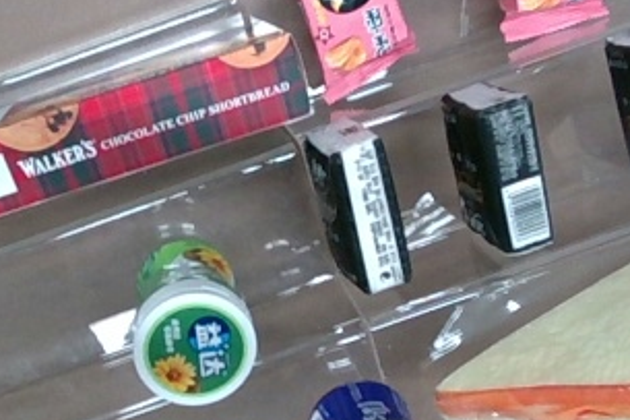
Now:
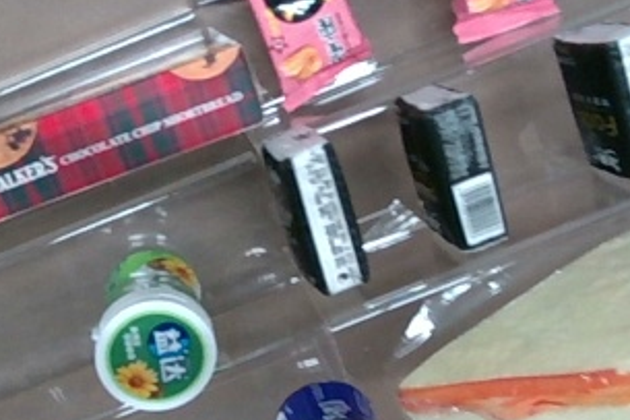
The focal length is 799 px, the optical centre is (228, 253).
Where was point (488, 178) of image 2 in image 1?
[537, 181]
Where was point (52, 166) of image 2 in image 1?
[92, 150]
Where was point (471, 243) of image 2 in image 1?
[516, 246]
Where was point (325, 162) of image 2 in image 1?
[374, 158]
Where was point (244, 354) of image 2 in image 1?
[277, 351]
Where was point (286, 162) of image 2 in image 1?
[334, 156]
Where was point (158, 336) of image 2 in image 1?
[199, 329]
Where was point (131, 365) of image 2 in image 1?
[169, 358]
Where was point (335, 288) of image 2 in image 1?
[377, 287]
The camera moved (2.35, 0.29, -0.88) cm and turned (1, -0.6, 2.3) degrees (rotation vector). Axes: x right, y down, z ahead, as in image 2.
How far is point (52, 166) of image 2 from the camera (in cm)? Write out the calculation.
Same point in image 1: (92, 150)
Lens distortion: small
Without the rotation = (92, 150) rotated by (-1, 0.6, -2.3) degrees = (97, 170)
Shift in x = 97 - 52 = 45 px
Pixels from centre = 97 - 228 = -131 px
Depth = (focal length * move right - pixels from centre * move ahead) / shift = (799 * 2.35 - (-131) * (-0.88)) / 45 = (1877.65 - 115.28) / 45 = 1762.37 / 45 = 39.2 cm
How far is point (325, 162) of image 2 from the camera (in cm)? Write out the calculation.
Same point in image 1: (374, 158)
Lens distortion: small
Without the rotation = (374, 158) rotated by (-1, 0.6, -2.3) degrees = (379, 166)
Shift in x = 379 - 325 = 54 px
Pixels from centre = 379 - 228 = 151 px
Depth = (focal length * move right - pixels from centre * move ahead) / shift = (799 * 2.35 - 151 * (-0.88)) / 54 = (1877.65 - (-132.88)) / 54 = 2010.53 / 54 = 37.2 cm
